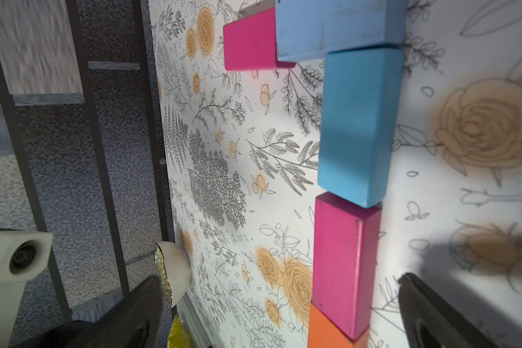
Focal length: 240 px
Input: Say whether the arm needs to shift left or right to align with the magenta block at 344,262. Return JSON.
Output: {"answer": "right"}
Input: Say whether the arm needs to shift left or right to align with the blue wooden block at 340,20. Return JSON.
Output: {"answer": "right"}
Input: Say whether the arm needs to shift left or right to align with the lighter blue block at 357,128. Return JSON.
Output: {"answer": "right"}
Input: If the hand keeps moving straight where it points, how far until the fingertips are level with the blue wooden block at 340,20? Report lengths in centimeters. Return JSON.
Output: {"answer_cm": 4}
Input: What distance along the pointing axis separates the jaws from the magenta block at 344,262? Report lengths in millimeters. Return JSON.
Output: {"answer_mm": 18}
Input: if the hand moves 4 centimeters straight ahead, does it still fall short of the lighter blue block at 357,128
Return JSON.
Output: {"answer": false}
